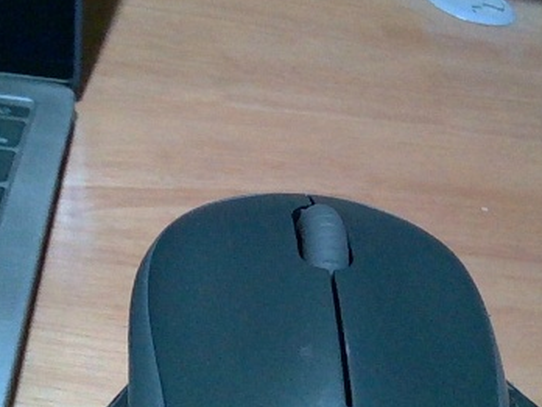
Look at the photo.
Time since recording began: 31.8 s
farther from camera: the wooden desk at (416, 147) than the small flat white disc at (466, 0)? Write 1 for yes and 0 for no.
0

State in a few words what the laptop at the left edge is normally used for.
Computing, such as typing and browsing

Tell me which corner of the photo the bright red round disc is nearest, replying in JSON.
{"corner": "top right", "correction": "the round disc is pale white or bluish, not red"}

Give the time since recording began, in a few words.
31.8 s

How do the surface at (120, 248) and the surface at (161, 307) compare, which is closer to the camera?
The surface at (161, 307)

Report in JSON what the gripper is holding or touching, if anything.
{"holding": "unclear", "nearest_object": "dark computer mouse at the bottom of the view", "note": "only small dark bits show beside it at the bottom edge, so a grip can't be confirmed"}

